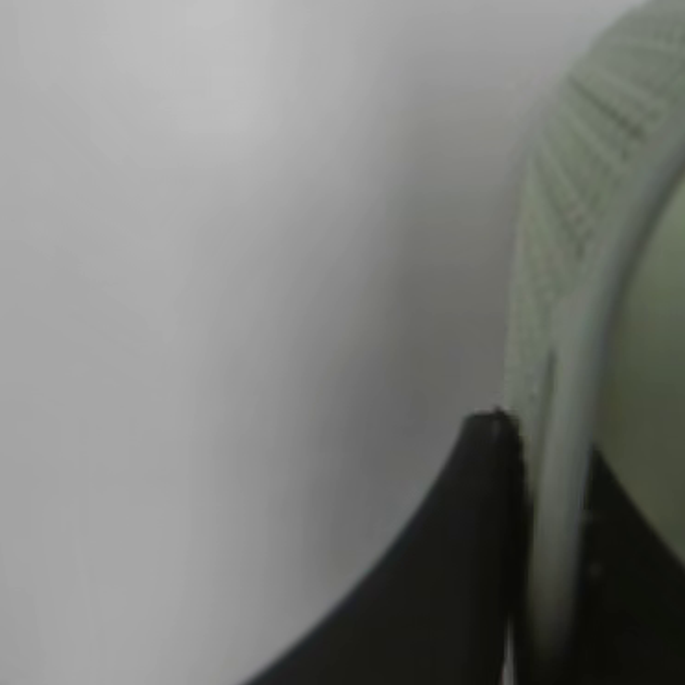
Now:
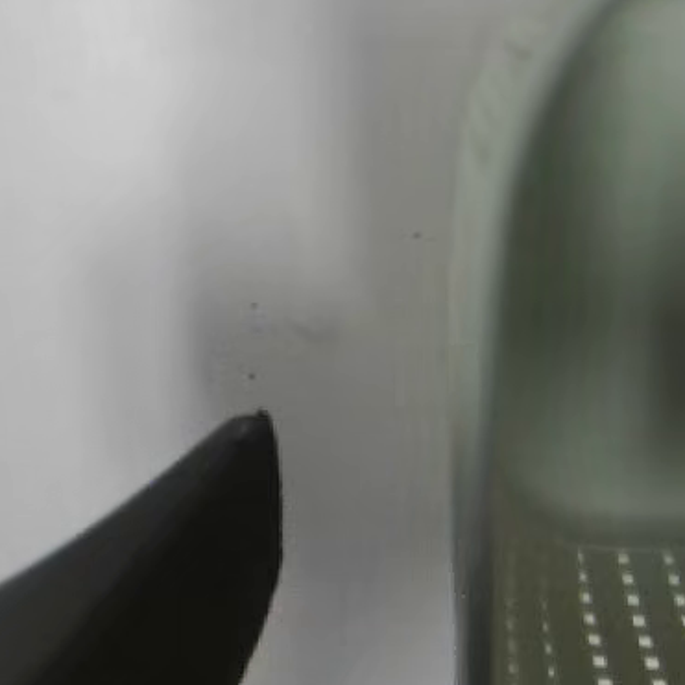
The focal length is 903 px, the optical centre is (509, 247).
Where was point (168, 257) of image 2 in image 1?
out of view
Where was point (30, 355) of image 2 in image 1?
out of view
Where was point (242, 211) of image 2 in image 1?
out of view
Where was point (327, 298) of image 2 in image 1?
out of view
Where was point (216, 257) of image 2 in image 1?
out of view
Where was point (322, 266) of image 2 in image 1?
out of view
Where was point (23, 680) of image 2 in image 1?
on the gripper
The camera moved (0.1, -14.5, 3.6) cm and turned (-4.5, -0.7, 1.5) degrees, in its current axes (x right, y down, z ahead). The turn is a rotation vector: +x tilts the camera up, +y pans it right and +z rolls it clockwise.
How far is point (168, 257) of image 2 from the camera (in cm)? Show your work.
In image 1: out of view, so can't triangulate
Depth ≈ 17.2 cm
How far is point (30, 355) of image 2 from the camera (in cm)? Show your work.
In image 1: out of view, so can't triangulate
Depth ≈ 17.2 cm
